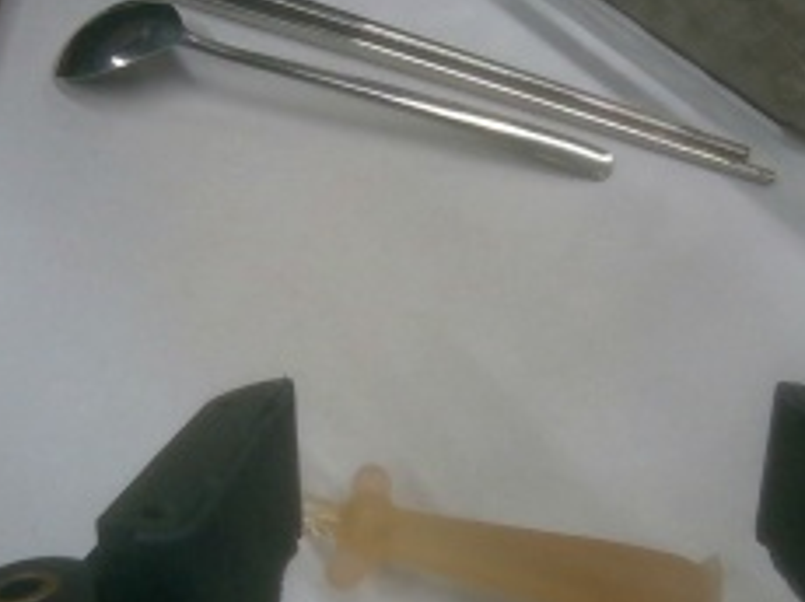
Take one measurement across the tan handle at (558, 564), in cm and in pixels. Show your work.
Physical size: about 7.8 cm
Endpoints: (338, 523), (720, 595)
Apparent size = sqrt((720 - 338)^2 + (595 - 523)^2) = 389 px
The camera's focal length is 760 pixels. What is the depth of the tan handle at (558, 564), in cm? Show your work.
Distance = focal length * physical size / apparent size = 760 * 7.8 / 389 = 15.2 cm
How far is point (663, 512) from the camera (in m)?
0.173
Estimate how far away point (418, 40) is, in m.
0.241
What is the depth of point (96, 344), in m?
0.197
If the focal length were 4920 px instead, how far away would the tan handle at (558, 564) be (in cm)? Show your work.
Distance = focal length * physical size / apparent size = 4920 * 7.8 / 389 = 98.7 cm
